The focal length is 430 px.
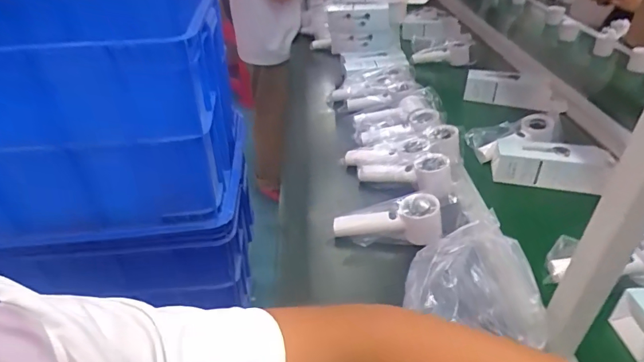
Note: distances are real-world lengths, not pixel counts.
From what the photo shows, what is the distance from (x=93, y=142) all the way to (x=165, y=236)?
0.677ft

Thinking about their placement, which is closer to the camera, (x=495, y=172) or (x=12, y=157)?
(x=12, y=157)

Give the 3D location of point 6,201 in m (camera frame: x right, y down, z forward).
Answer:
(-0.514, 0.033, 0.693)

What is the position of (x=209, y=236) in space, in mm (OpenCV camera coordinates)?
(-211, 105, 797)

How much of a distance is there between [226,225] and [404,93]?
49.7 cm

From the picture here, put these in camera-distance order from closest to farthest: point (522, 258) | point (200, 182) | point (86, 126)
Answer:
point (522, 258) → point (86, 126) → point (200, 182)

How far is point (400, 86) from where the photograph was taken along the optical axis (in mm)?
1006

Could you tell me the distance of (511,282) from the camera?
1.497ft

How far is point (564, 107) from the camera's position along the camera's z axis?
1048 mm

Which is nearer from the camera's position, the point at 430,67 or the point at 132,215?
the point at 132,215

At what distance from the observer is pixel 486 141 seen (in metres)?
0.890

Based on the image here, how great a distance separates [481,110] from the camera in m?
1.109

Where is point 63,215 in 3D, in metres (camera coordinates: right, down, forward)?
(-0.437, 0.058, 0.720)

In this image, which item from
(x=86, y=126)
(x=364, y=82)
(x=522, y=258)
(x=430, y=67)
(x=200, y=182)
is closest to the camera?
(x=522, y=258)

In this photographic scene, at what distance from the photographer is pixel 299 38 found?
1.619m

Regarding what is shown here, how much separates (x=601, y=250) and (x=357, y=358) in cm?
25.6

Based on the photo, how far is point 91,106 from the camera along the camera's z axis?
2.070 ft

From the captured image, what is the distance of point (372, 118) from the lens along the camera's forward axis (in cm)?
93.6

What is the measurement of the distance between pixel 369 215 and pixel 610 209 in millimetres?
335

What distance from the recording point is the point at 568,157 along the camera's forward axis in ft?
2.441

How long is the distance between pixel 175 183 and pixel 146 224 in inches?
3.88

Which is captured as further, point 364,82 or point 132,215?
point 364,82

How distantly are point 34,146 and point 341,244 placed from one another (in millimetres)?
504
